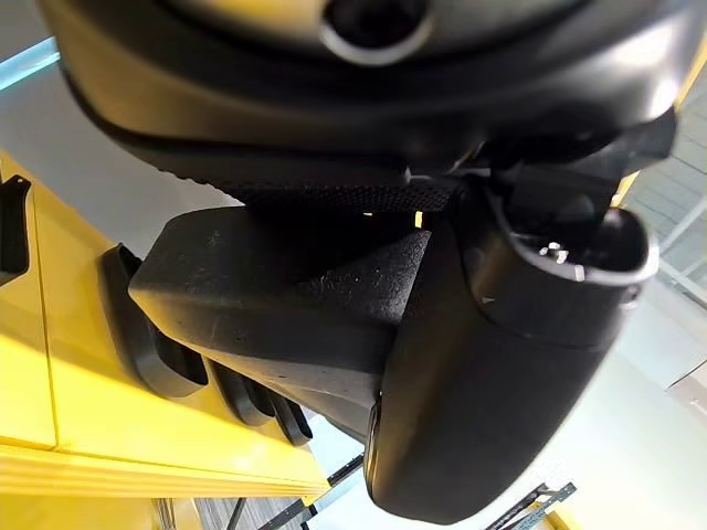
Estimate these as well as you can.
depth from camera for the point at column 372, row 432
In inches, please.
It's roughly 3.3 in from the lens.
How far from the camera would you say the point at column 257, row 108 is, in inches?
It's roughly 1.8 in from the lens.
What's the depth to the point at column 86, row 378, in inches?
It's about 13.7 in away.
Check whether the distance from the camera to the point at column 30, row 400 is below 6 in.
no
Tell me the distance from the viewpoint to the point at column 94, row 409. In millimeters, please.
That's 334 mm.
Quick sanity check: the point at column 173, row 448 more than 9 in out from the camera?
yes
